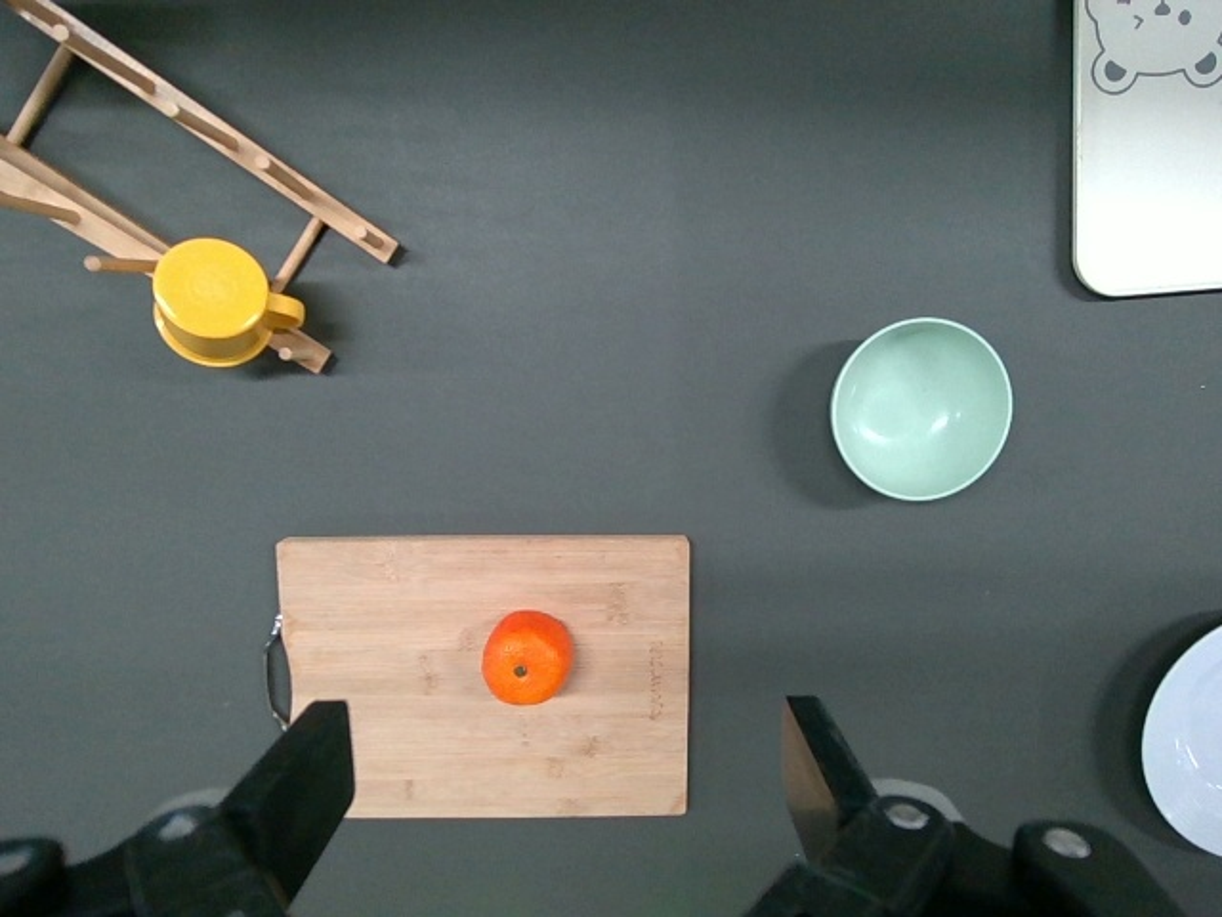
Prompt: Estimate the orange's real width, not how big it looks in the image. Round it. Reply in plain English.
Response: About 7 cm across.

